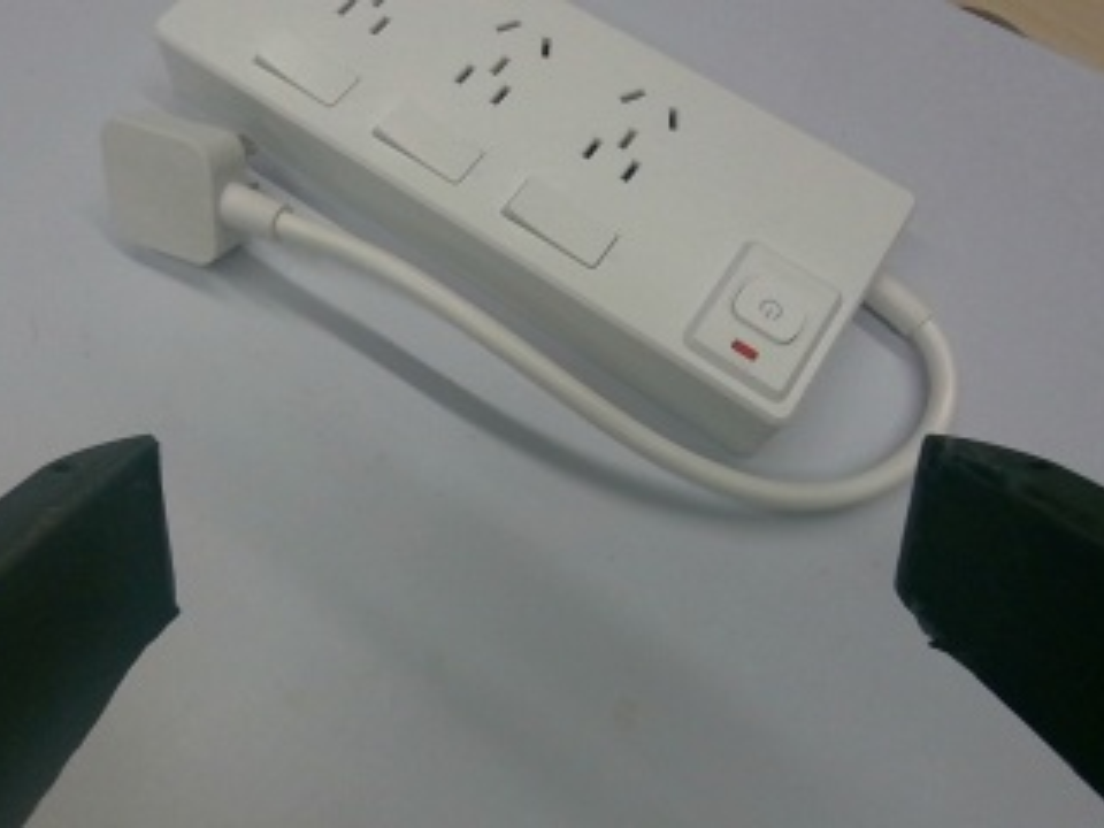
Prompt: To centre the power button seen at 771,305, which direction would be counterproductive to pan, right or left?
Response: left

Prompt: If the aim is to nudge the power button seen at 771,305 so it ends up further from the power strip, should the gripper contact the power button seen at 771,305 on its right or left side from the camera's perspective?
Response: left

